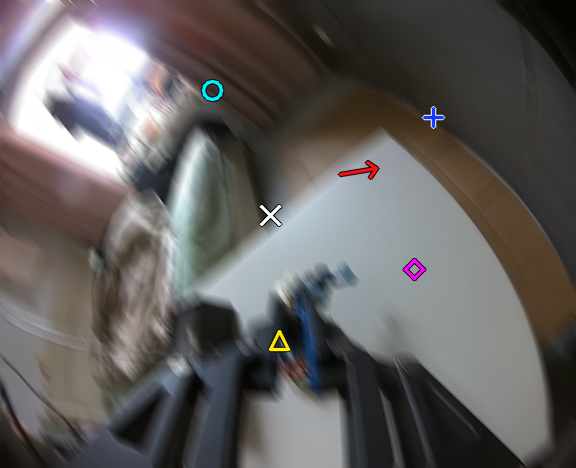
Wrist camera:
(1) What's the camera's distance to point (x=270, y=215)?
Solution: I'd say 1.055 meters.
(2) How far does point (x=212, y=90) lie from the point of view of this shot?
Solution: Roughly 1.051 meters.
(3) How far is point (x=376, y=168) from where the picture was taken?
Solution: That's 0.210 meters.
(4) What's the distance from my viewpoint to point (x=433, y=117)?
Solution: The depth is 0.587 meters.
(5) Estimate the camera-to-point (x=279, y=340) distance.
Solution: About 0.083 meters from the camera.
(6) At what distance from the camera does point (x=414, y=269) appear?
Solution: Looks like 0.157 meters.
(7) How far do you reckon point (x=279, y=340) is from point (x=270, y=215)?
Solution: About 0.995 meters, straight-line.
